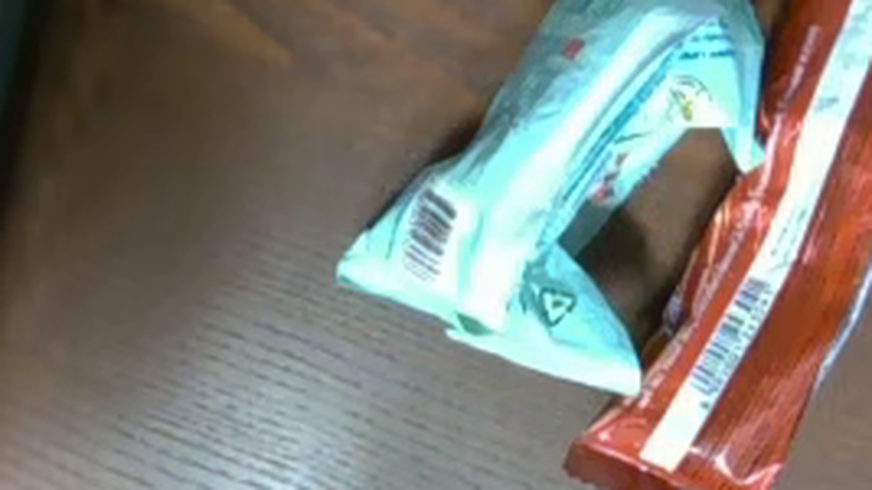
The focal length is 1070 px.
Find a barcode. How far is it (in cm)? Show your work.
Pixel: (733, 334)
Edge pixels: (699, 399), (764, 278)
Apparent size = √((764 - 699)² + (399 - 278)²) = 137 px
True size ≈ 3.4 cm
Distance = focal length · true size / apparent size = 1070 · 3.4 / 137 = 26.6 cm
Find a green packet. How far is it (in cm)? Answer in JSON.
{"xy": [638, 66], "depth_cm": 23.9}
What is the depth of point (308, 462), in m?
0.313
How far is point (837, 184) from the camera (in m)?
0.248
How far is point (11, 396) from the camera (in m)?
0.325
